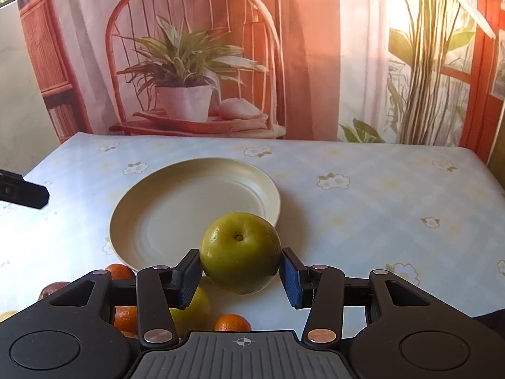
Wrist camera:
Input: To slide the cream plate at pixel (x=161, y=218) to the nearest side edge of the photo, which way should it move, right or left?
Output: left
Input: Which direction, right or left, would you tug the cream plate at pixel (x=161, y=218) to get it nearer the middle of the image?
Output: right
